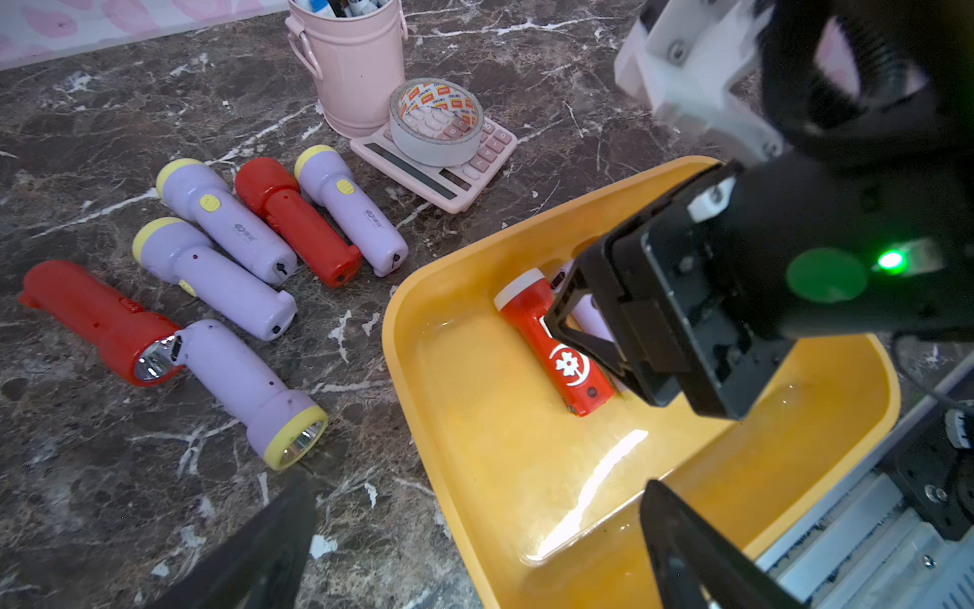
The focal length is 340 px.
My hand camera: how far up or down to the red flashlight at x=269, y=189 from my aim?
up 37 mm
How far ahead of the fingertips is the pink calculator, measured along the gripper's pointing direction?
273 mm
what's the forward distance to the tape roll from the fingertips along the tool axis
354 mm
Side offset from my fingertips to the pink pen cup?
left 106 mm
Please say if the red flashlight at x=269, y=189 is on the left or right of the tool.
left
Can you confirm the pink calculator lies to the right of the end effector? True or false?
false
How much up-down offset separates the pink calculator from the TCP's approach line in the tool frame?
up 33 mm
